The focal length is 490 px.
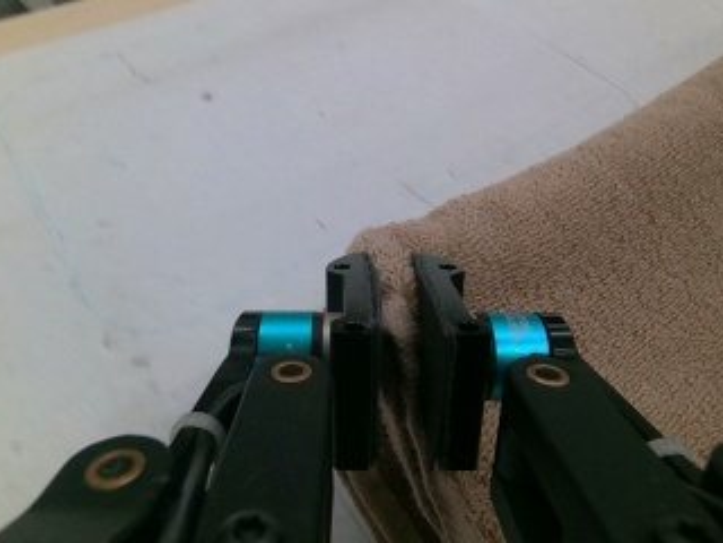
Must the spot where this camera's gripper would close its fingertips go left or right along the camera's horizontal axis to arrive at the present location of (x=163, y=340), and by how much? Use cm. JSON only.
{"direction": "left", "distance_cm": 7.2}

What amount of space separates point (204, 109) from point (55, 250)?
0.319 ft

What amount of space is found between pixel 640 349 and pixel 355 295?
114 mm

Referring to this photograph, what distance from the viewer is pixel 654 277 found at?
0.17 m

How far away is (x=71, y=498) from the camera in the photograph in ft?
0.17

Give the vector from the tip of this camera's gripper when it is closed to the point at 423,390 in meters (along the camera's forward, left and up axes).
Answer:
(-0.020, -0.006, -0.015)

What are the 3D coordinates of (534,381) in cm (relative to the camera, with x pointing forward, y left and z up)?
(7.0, -2.4, -1.6)

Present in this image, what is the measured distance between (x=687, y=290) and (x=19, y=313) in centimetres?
23.0

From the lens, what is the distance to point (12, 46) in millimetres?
263

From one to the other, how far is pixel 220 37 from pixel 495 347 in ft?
0.86

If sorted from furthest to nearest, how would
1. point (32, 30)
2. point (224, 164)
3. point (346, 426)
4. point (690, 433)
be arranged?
point (32, 30)
point (224, 164)
point (690, 433)
point (346, 426)

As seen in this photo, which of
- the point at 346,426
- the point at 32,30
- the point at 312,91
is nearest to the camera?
the point at 346,426

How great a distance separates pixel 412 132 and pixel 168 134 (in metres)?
0.11

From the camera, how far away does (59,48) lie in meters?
0.26

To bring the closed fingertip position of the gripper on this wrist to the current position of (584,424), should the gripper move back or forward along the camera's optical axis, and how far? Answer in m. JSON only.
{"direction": "back", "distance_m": 0.052}

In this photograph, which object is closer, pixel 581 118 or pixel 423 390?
pixel 423 390

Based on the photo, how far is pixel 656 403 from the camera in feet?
0.48

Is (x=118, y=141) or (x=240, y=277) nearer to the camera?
(x=240, y=277)

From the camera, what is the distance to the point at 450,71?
0.872 ft

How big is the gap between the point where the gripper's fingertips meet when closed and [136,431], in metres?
0.09

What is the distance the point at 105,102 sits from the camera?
0.23 meters

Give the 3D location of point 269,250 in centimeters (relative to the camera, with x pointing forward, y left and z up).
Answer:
(18.9, 3.6, 0.8)

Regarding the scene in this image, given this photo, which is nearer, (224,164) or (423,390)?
(423,390)

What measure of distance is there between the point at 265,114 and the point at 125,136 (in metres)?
0.07

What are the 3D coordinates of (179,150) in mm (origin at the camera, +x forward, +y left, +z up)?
(218, 82, 55)

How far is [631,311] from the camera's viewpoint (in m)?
0.16

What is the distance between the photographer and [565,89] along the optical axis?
26.3cm
